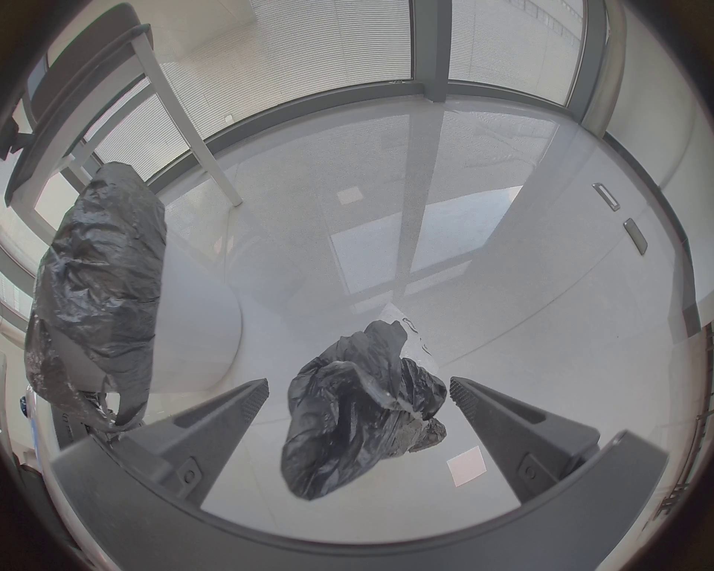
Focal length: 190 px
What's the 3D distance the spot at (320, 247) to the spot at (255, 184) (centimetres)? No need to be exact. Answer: About 31 centimetres.
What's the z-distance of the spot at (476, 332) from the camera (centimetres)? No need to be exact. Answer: About 22 centimetres.
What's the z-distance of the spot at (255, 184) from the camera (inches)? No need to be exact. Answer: Maybe 17 inches.
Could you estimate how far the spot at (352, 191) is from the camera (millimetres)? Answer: The camera is 357 millimetres from the spot at (352, 191).
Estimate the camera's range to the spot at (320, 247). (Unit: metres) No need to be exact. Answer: I'd say 0.31 metres.
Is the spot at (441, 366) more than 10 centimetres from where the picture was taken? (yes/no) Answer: yes
